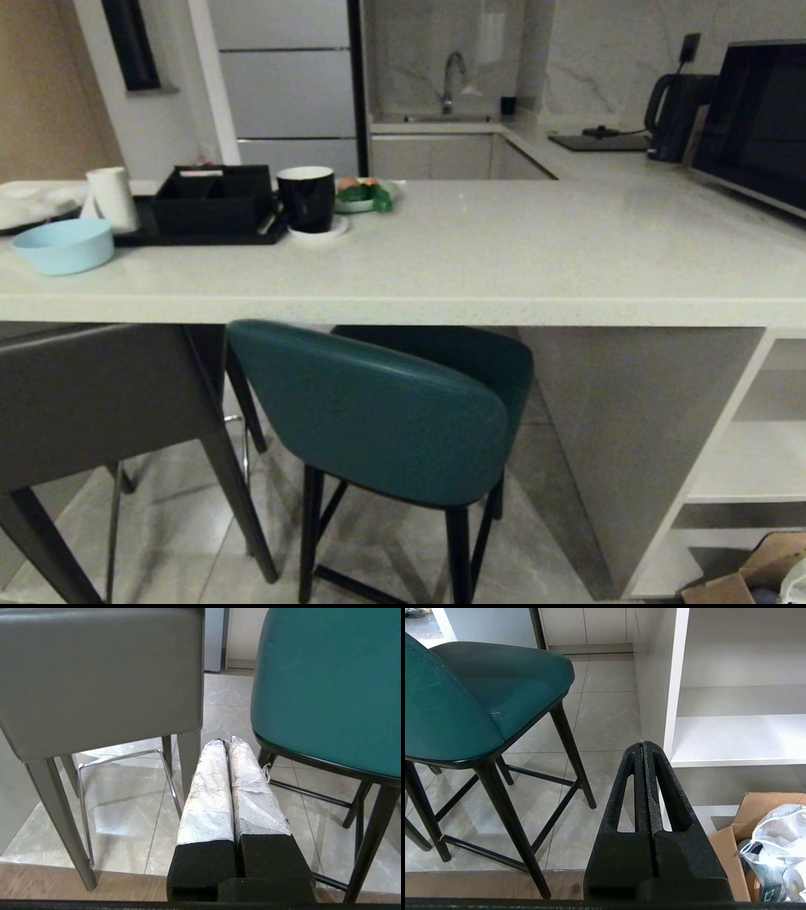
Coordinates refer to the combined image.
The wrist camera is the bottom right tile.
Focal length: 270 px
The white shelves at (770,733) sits 62.0 cm from the camera.
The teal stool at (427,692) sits 38.4 cm from the camera.
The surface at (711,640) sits 71.7 cm from the camera.
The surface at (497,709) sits 50.0 cm from the camera.
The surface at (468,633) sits 217.4 cm from the camera.
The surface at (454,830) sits 104.8 cm from the camera.
